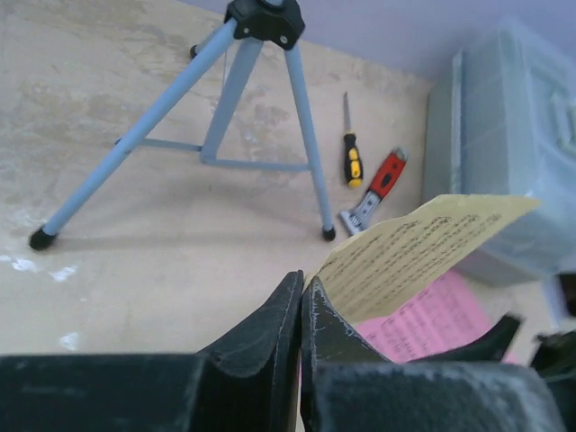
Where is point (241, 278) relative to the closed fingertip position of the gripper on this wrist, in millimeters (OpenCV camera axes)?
(-64, 54, 348)

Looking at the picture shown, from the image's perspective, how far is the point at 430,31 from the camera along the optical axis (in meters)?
0.713

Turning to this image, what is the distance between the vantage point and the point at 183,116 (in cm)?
55.7

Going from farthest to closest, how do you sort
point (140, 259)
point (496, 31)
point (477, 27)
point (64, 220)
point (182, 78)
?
point (477, 27), point (496, 31), point (140, 259), point (64, 220), point (182, 78)

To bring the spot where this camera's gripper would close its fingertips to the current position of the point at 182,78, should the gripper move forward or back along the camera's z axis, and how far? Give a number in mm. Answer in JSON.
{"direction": "forward", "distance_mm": 180}

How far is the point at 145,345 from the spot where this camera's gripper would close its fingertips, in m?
0.340

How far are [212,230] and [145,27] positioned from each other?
331mm

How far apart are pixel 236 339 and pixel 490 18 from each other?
0.815 meters

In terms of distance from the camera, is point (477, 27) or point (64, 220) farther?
point (477, 27)

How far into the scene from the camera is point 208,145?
0.481 metres

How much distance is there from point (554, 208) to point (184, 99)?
1.705 feet

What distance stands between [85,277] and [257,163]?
25.3 centimetres

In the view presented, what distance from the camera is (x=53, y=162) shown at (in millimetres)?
468

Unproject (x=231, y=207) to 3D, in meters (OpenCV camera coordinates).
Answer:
(-0.074, -0.011, 0.530)

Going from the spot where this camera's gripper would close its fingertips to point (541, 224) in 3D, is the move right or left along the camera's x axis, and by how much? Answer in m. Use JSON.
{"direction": "right", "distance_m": 0.327}

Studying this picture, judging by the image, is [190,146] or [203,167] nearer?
[190,146]

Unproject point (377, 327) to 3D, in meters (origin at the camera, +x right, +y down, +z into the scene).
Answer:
(0.126, 0.156, 0.536)

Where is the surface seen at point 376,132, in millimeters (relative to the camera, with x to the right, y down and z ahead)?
(162, -152, 697)

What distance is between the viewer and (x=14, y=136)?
1.520 feet

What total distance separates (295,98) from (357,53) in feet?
1.483

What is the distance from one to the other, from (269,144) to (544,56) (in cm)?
49.3

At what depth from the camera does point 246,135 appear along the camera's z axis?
1.918ft

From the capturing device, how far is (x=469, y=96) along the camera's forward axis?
0.629 metres

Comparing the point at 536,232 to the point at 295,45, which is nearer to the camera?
the point at 295,45

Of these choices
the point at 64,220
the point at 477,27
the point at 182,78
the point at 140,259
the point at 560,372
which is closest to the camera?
the point at 560,372

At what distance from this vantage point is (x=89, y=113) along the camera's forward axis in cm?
50.8

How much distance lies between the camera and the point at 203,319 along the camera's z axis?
0.459m
